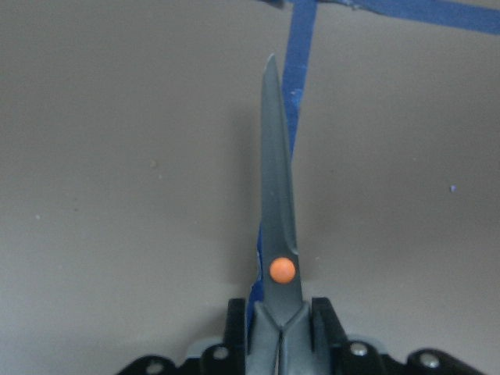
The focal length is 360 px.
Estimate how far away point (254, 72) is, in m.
0.158
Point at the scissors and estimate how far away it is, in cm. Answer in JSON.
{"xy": [285, 335], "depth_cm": 14.1}
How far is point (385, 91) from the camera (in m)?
0.161
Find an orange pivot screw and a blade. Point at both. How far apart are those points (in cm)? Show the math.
Orange pivot screw: at (282, 269), depth ≈ 14.3 cm
Blade: at (282, 297), depth ≈ 14.4 cm
Gap in the image plane ≈ 1.1 cm
Depth gap = 14.4 - 14.3 = 0.1 cm
Total distance = sqrt(gap in the image plane^2 + depth gap^2) = sqrt(1.1^2 + 0.1^2) = 1.1 cm
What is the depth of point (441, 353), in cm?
10.6
